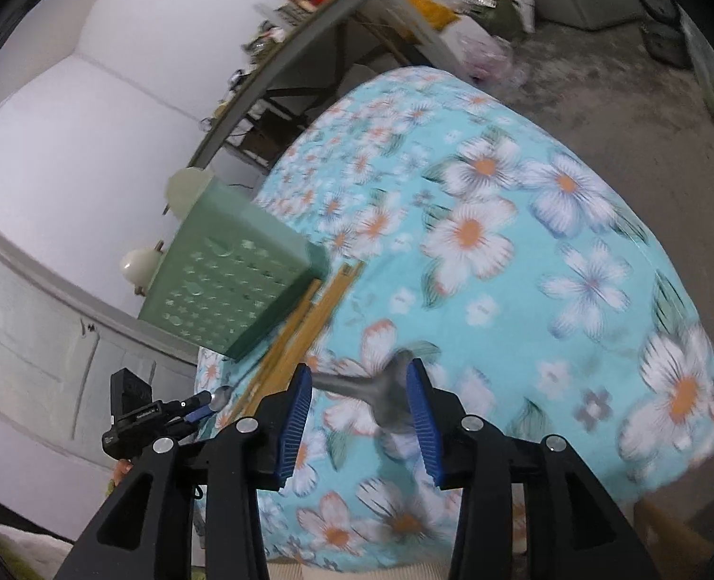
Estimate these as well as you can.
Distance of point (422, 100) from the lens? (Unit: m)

Roughly 0.295 metres.

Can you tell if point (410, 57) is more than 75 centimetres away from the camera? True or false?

true

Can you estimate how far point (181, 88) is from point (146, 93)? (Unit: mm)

Close to 380 millimetres.

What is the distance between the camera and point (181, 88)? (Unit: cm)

158.9 centimetres, roughly.

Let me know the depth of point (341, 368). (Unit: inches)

Its depth is about 8.0 inches.

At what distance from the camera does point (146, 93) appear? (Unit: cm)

That's 153.7 centimetres.

